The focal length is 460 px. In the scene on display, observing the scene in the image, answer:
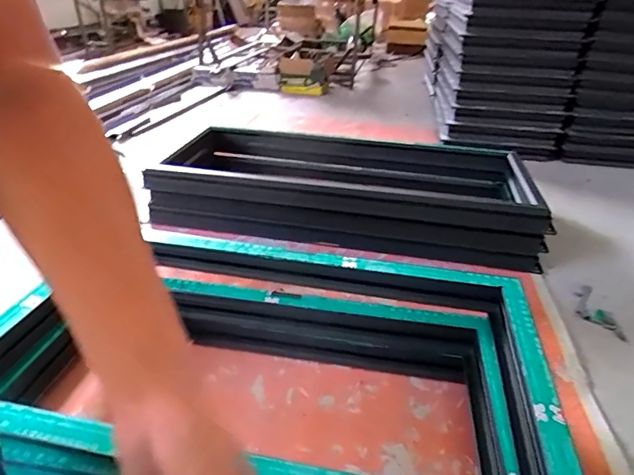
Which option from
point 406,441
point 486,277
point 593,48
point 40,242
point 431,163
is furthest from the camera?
point 593,48

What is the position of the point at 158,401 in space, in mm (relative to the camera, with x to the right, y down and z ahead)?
(-92, 95, 268)

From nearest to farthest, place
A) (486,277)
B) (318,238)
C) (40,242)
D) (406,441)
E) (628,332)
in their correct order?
(40,242) → (406,441) → (486,277) → (628,332) → (318,238)

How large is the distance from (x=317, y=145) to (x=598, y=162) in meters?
1.33

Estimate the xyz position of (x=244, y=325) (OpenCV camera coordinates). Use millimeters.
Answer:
(-167, 201, 1055)

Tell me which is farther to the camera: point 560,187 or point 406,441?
point 560,187

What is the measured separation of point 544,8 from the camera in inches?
81.99

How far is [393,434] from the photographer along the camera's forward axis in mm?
888

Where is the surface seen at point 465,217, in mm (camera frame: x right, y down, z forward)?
(446, -60, 1384)

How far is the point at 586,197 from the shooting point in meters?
2.06

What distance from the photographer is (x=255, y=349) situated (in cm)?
105.8

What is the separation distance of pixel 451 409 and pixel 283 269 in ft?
1.53

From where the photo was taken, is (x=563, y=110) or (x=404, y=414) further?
(x=563, y=110)

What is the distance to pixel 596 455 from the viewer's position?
0.85 metres

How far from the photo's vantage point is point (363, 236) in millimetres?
1488

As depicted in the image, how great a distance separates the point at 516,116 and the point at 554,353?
4.663ft

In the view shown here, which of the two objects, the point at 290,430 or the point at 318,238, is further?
the point at 318,238

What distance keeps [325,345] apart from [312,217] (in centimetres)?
56.9

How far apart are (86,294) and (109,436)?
0.45 metres

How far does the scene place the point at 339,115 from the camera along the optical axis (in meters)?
2.86

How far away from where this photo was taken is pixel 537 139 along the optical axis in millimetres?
2200

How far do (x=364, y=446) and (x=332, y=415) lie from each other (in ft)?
0.28

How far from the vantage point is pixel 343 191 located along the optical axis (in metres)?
1.43
